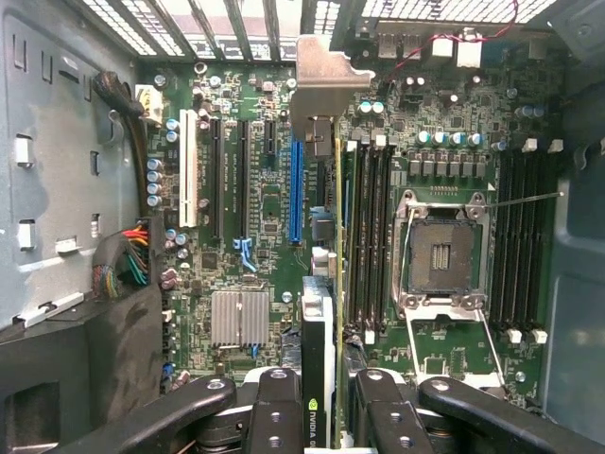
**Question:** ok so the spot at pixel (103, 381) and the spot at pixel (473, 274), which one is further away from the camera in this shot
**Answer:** spot at pixel (473, 274)

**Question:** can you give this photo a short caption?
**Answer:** a robot gripper holds a computer card edge-on above the inside of an open desktop case.

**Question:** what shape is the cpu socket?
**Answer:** roughly square

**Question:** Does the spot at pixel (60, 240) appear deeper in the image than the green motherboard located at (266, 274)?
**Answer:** No

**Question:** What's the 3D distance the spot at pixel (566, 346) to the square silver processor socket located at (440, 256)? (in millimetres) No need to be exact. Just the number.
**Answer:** 116

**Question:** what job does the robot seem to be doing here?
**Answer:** it seems to be putting a graphics card into a computer or taking one out.

